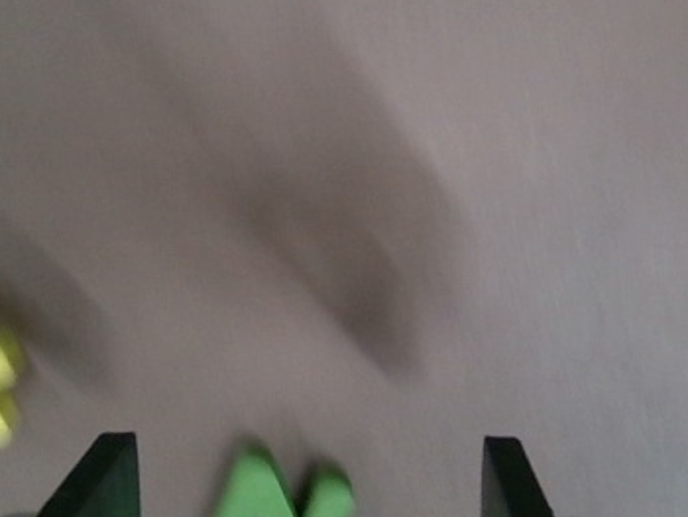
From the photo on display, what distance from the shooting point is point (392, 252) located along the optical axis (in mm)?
179

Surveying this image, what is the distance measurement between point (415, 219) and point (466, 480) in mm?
73

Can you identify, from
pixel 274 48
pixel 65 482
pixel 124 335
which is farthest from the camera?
pixel 124 335

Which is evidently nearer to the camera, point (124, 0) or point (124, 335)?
point (124, 0)

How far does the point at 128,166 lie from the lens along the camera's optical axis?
0.550ft

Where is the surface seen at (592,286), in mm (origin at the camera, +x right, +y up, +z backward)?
(61, -7, -185)

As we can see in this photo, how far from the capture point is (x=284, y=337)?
18.4cm

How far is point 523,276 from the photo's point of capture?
0.601 ft

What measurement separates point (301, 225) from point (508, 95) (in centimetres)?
5.5

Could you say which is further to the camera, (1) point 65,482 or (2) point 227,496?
(2) point 227,496

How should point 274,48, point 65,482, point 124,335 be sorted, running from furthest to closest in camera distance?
point 124,335 > point 274,48 > point 65,482

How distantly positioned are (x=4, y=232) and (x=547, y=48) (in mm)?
128

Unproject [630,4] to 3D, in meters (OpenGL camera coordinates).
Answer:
(0.063, 0.056, -0.163)

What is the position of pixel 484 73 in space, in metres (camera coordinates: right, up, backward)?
(0.031, 0.041, -0.166)

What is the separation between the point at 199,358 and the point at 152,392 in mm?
15

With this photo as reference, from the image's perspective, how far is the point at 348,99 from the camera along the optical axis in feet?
0.544

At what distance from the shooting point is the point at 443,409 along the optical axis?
0.194 metres

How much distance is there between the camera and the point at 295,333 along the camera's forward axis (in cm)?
18.4

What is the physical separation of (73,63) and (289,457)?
4.23 inches

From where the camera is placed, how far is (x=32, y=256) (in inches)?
6.82

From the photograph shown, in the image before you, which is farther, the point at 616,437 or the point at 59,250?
the point at 616,437

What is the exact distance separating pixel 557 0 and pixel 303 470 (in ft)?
0.422

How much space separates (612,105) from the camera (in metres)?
0.170
